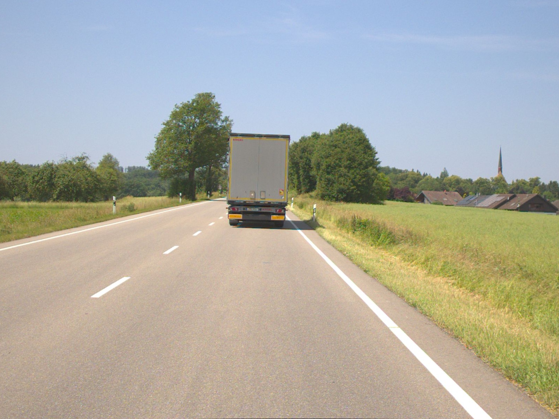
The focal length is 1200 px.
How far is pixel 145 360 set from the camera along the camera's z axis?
10.7 m

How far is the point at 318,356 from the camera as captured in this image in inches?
437

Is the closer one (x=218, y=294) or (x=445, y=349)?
(x=445, y=349)

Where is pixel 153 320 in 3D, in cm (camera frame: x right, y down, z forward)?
(-147, 129, 1405)

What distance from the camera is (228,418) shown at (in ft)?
26.6

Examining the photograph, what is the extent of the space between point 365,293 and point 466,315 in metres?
3.26

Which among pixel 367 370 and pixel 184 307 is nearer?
pixel 367 370

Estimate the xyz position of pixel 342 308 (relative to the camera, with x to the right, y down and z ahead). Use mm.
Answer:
(831, 1310, 15886)

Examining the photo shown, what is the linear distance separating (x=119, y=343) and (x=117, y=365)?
1.49 m

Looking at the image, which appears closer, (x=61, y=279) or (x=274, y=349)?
(x=274, y=349)

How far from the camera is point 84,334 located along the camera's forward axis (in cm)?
1255

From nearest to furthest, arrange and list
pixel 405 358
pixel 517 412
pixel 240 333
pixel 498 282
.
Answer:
pixel 517 412 → pixel 405 358 → pixel 240 333 → pixel 498 282

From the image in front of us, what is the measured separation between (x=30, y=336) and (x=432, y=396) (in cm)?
493

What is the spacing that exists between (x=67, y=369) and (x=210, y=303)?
6069 millimetres

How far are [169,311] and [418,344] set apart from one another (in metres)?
3.97

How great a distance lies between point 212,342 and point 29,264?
1192cm

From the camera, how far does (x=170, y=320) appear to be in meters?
14.1

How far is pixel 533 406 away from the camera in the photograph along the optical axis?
341 inches

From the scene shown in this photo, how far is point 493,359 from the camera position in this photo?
36.8 ft

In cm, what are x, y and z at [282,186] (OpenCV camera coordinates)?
(14, -94, 4973)

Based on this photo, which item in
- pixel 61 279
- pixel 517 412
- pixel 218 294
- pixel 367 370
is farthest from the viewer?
pixel 61 279

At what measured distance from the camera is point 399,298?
17594 mm

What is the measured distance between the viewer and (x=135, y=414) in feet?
26.7
